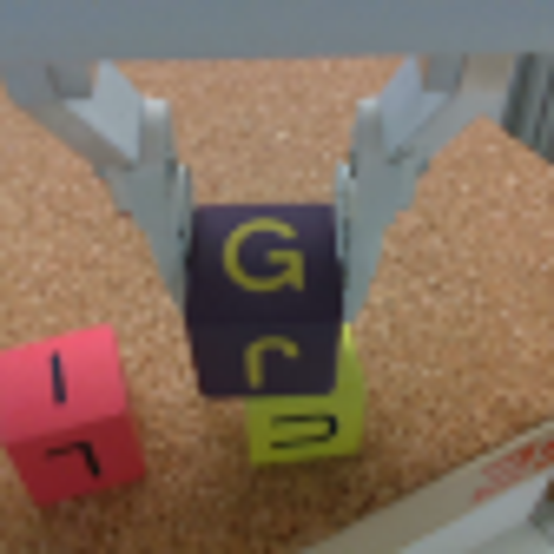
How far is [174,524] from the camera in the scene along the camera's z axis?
0.21 m

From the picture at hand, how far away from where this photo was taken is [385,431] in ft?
0.75

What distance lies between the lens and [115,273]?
0.28m

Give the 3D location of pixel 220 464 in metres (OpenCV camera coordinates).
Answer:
(-0.020, 0.060, 0.222)

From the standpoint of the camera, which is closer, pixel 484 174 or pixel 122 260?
pixel 122 260

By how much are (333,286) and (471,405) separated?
3.30 inches

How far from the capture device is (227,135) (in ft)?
1.16

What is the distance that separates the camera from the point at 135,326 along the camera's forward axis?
0.863 feet

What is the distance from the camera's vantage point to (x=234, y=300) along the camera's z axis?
0.591ft

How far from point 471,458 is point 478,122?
19.5 cm

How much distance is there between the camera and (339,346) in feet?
0.65

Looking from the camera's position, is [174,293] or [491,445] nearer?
[174,293]

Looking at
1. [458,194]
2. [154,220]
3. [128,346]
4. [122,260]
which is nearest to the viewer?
[154,220]

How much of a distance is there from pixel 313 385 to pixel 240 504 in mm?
42

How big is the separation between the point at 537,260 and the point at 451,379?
0.241ft

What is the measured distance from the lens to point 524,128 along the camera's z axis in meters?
0.72

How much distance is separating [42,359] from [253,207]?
0.255ft

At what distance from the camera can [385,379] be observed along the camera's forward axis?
24.4 cm

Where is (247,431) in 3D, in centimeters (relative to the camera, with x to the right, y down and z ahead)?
(-1.2, 5.1, 22.9)

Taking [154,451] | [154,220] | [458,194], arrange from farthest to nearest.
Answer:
[458,194] → [154,451] → [154,220]

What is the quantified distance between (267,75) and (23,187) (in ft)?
0.49

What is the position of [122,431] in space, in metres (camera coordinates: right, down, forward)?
(-0.046, 0.044, 0.198)

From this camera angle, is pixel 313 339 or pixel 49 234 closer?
pixel 313 339
